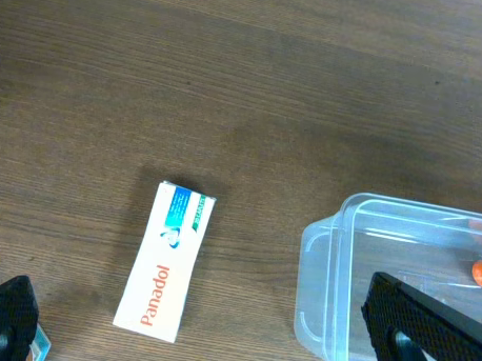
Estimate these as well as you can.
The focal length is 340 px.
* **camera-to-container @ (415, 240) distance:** 0.345 m
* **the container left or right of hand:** right
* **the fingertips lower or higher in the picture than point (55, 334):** higher
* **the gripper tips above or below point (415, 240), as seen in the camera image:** below
